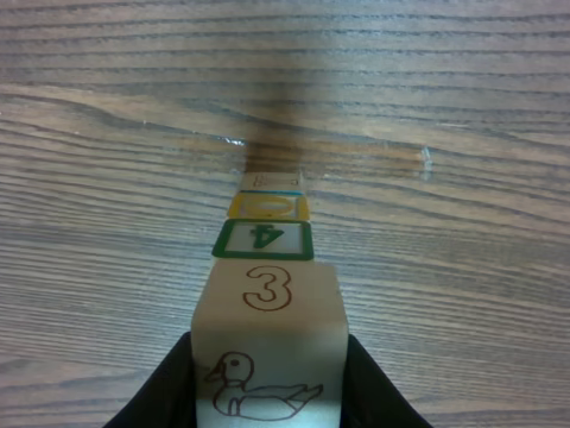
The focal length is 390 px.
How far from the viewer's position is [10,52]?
175 mm

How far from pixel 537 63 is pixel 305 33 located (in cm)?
10.4

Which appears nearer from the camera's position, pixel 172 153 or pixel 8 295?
pixel 172 153

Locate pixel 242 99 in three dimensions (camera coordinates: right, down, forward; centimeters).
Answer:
(-2.0, -5.3, 17.9)

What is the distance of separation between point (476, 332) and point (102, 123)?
0.23 meters

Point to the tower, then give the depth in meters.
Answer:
(263,238), 0.118 meters

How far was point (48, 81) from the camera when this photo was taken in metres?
0.18

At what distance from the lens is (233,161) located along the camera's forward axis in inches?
7.45

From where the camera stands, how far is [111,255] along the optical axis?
0.21 m

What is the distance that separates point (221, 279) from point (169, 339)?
160 mm

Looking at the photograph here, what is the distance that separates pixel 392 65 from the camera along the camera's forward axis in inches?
6.80

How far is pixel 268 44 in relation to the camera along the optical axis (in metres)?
0.17

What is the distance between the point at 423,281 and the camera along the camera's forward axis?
0.21 meters

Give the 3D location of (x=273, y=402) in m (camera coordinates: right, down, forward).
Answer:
(-0.002, 0.038, 0.078)

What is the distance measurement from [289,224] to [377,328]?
12.3 cm

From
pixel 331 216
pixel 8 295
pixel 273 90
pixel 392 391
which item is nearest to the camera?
pixel 392 391

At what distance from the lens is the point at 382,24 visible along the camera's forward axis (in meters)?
0.17

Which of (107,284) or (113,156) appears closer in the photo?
(113,156)
